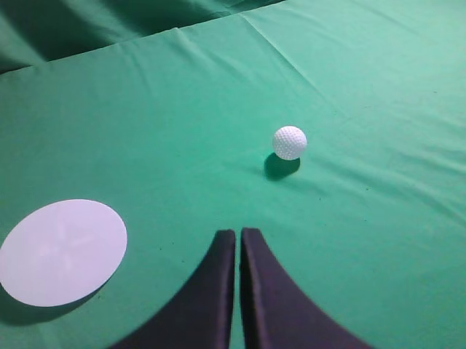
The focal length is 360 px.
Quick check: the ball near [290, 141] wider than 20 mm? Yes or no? Yes
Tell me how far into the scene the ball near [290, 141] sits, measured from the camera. 40.2 cm
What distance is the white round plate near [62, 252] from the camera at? 35.5 cm
